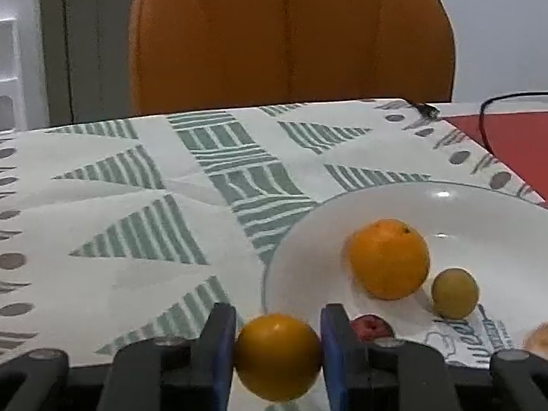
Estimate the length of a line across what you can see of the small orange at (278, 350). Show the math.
Physical span ~ 2.1 cm
Endpoints: (278, 314), (278, 403)
Span in the image = 403 - 314 = 89 px
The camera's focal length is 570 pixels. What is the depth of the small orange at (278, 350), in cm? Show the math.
Distance = focal length * physical span / span in the image = 570 * 2.1 / 89 = 13.4 cm
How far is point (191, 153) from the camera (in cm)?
41.7
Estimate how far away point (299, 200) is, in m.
0.371
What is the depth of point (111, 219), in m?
0.338
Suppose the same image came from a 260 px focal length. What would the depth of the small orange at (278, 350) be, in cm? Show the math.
Distance = focal length * physical span / span in the image = 260 * 2.1 / 89 = 6.1 cm
